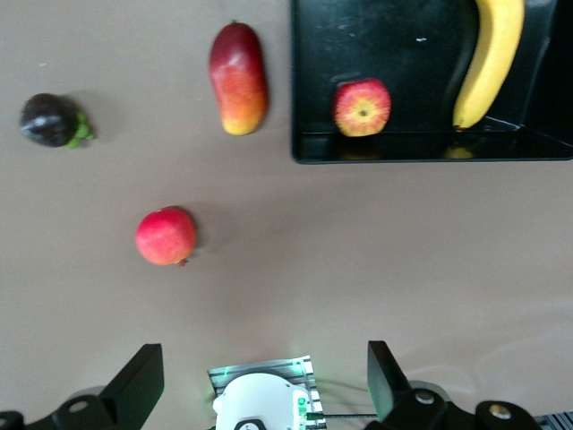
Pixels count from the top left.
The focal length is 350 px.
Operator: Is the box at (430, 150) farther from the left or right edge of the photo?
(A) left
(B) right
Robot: A
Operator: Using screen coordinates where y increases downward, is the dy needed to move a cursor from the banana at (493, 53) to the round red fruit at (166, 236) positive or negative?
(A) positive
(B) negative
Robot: A
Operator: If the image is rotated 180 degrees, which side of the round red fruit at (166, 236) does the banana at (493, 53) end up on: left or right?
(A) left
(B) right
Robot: A
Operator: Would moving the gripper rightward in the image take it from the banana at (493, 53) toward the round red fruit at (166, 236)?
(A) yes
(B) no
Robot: B
